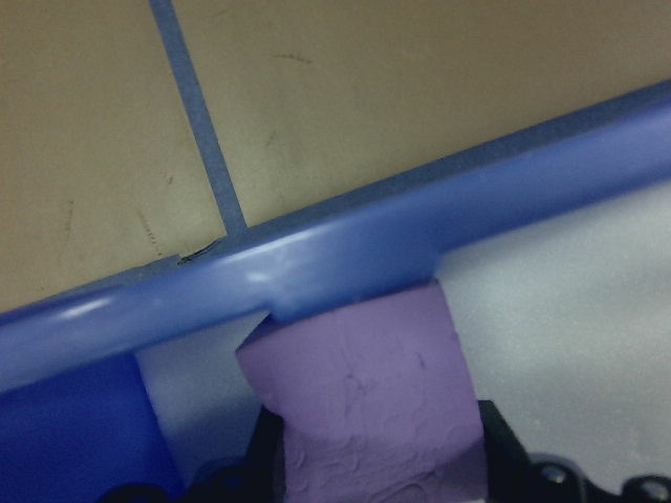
**please estimate depth for the point at (527, 351)
(Unit: cm) Answer in a sentence.**
I'd estimate 18.6 centimeters.

**Depth estimate for the point at (155, 191), please. (Unit: cm) Answer in a sentence.**
Its depth is about 22.6 centimeters.

**Depth of the point at (484, 293) from the viewer? (Unit: cm) Tell me briefly.**
18.5 centimeters, roughly.

**what is distance between the point at (85, 407) and the point at (521, 392)
(Unit: cm) Tell me briefly.**
About 16.1 centimeters apart.

**So how far away from us is the point at (74, 268) in this picture? (Unit: cm) Tell me briefly.**
Approximately 23.2 centimeters.

**Tell me the distance from the camera to the point at (521, 392). (Unit: cm) Answer in a sentence.**
The point at (521, 392) sits about 18.7 centimeters away.

**Checking: how far is the point at (2, 457) from my camera right now? (Unit: cm) Answer in a sentence.**
I'd estimate 13.5 centimeters.

**Say the depth of the point at (85, 407). (Unit: cm) Tell me briefly.**
About 17.0 centimeters.

